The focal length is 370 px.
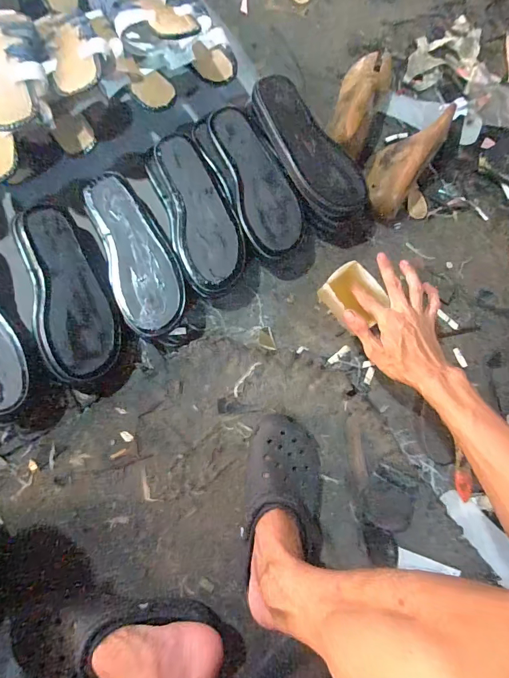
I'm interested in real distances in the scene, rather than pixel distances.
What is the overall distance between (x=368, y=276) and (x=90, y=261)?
1.338 ft

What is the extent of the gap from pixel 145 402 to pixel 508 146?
0.782 meters

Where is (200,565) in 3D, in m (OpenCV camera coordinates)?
(-0.076, 0.318, 0.527)

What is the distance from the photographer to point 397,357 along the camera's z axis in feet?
1.604

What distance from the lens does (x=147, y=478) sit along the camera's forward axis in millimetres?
535

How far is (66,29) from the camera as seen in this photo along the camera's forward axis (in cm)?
53.1

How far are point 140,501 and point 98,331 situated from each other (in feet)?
0.812

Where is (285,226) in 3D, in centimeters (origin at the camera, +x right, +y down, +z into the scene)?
(4.6, -17.0, 56.5)

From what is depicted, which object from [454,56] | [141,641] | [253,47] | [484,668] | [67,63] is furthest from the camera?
[454,56]

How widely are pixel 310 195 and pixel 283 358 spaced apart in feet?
0.823

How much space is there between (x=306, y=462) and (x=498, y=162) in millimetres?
639

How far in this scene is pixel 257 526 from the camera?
18.61 inches

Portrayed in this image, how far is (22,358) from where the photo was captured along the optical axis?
1.559 ft

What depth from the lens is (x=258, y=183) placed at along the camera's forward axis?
0.566m

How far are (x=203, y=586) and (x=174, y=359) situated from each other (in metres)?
0.319

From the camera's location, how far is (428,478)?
1.909 feet

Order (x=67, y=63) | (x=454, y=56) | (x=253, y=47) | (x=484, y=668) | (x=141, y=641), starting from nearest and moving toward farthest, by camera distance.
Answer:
(x=484, y=668) → (x=141, y=641) → (x=67, y=63) → (x=253, y=47) → (x=454, y=56)

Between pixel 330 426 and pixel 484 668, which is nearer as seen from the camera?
pixel 484 668

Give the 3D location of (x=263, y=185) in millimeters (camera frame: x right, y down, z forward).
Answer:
(14, -232, 566)

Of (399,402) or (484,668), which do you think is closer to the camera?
(484,668)

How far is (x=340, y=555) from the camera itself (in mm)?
532

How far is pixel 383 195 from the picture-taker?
61.3 cm

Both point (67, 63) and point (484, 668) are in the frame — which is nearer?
point (484, 668)
